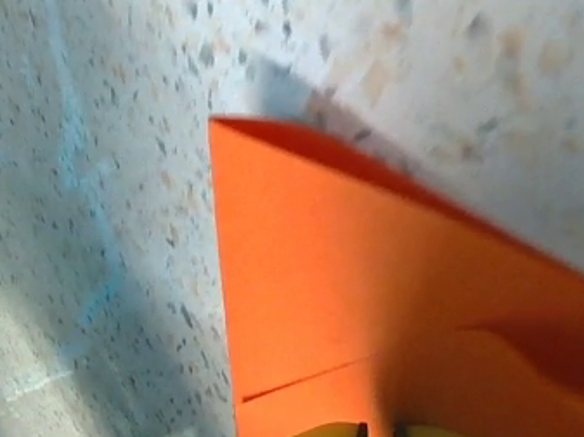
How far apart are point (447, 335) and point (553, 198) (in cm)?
2.1

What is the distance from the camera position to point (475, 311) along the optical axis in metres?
0.071

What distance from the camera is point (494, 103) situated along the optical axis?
0.211ft

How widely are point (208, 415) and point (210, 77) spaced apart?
3.09 inches

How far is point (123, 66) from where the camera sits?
12.5cm

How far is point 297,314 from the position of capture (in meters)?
0.098

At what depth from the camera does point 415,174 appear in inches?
3.00

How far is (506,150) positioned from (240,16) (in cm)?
4.5

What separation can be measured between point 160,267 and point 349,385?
6.1cm

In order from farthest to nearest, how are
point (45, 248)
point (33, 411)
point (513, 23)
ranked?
point (33, 411) → point (45, 248) → point (513, 23)

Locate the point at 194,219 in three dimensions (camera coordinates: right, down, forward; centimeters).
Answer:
(-1.7, 0.0, 12.3)

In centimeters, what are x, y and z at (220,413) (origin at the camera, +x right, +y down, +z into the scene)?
(-1.4, 4.0, 14.4)

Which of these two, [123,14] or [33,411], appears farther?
[33,411]

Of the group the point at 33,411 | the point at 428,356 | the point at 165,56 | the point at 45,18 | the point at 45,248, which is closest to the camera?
the point at 428,356

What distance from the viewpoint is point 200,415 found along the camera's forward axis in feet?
0.503

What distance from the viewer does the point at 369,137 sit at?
0.080 m

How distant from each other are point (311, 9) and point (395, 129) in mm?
18

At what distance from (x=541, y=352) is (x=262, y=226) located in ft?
0.141

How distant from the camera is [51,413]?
277 mm

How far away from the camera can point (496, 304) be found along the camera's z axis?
0.069 metres

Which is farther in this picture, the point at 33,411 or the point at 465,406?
the point at 33,411

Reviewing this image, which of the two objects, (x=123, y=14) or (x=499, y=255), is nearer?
(x=499, y=255)

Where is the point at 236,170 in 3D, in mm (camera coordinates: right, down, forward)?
(-7, -7, 94)
